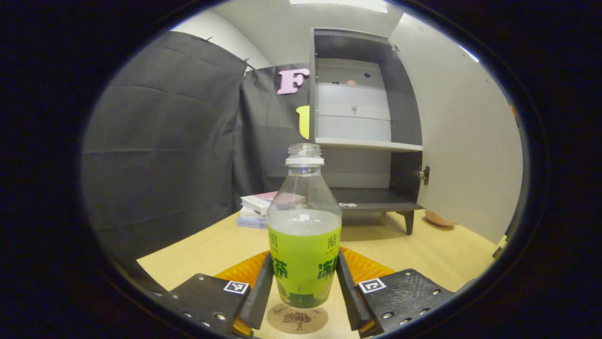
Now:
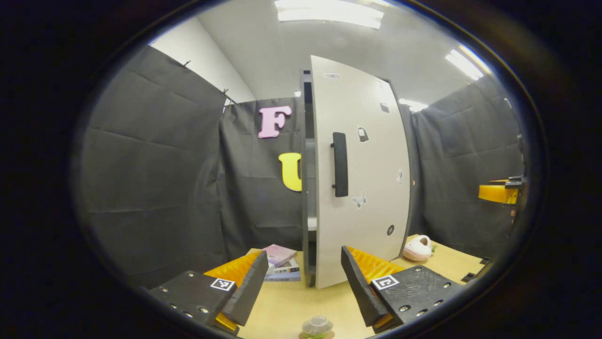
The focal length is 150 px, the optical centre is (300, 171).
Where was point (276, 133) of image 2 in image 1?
[295, 89]
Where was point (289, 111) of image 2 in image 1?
[307, 72]
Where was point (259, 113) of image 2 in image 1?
[278, 75]
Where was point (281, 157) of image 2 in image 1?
[299, 109]
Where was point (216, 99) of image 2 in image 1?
[237, 64]
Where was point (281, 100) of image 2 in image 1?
[299, 64]
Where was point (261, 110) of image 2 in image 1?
[281, 72]
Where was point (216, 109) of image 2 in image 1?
[237, 73]
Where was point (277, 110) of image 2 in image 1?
[296, 72]
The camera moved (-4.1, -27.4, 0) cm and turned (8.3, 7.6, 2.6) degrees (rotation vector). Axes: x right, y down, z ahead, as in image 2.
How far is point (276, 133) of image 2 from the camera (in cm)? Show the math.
Same point in image 1: (295, 89)
Lens distortion: too large to triangulate
Estimated depth ≈ 130.0 cm
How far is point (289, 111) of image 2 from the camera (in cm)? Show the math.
Same point in image 1: (307, 72)
Lens distortion: too large to triangulate
Estimated depth ≈ 136.2 cm
